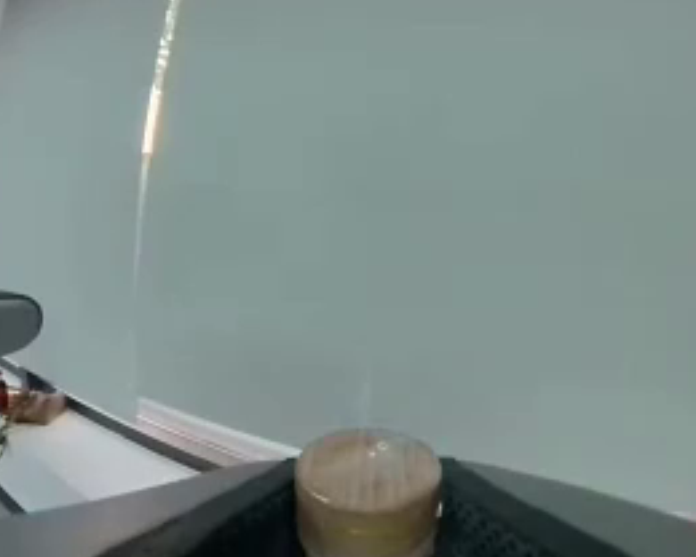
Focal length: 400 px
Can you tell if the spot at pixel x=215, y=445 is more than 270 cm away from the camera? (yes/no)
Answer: no
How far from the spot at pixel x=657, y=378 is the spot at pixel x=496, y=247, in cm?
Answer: 37.8 cm
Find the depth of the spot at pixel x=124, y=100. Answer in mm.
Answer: 1119 mm
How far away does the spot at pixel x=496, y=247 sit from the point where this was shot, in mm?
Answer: 703 mm
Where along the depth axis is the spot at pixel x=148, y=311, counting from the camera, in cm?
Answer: 105.9 cm
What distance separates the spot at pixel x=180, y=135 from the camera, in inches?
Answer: 39.8 in
